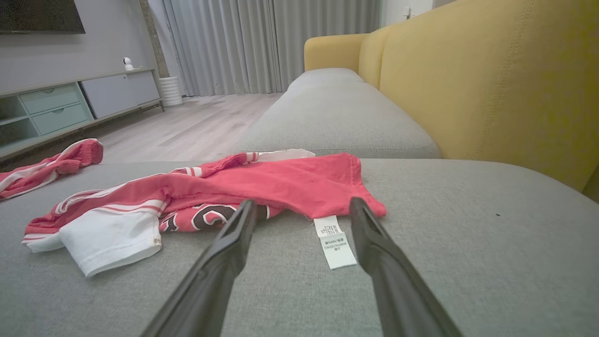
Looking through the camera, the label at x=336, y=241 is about 224 millimetres away.
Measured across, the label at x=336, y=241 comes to 27 millimetres.
